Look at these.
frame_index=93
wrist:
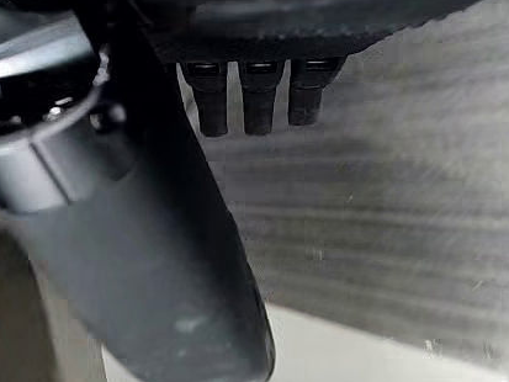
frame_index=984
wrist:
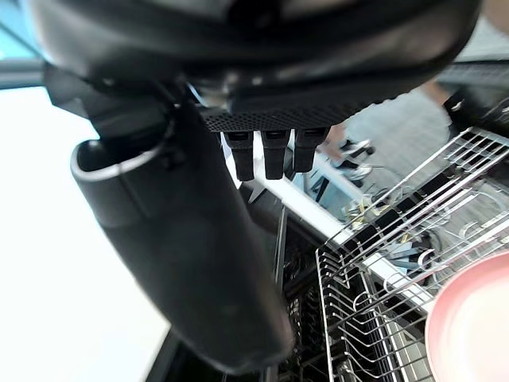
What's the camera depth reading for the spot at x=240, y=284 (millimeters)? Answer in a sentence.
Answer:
The spot at x=240, y=284 sits about 66 millimetres away.
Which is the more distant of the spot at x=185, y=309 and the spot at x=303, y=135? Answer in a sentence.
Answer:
The spot at x=303, y=135 is the farther one.
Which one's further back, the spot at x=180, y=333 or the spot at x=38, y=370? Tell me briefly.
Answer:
The spot at x=38, y=370, by depth.
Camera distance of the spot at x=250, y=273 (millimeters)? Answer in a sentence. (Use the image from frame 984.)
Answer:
It's 68 millimetres away.
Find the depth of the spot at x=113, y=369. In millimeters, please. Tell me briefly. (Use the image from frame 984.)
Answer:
Estimated at 190 millimetres.
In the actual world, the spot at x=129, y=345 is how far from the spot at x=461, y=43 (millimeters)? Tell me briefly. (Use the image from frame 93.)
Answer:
Estimated: 660 millimetres.
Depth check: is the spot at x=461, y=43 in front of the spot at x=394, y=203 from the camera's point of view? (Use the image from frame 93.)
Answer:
yes
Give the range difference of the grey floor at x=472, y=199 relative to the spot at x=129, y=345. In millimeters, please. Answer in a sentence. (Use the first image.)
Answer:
It's 549 millimetres deeper.
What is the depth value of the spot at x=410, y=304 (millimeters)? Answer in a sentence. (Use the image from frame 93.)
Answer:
I'd estimate 740 millimetres.
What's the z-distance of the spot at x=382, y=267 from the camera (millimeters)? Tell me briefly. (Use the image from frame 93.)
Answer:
Looks like 753 millimetres.
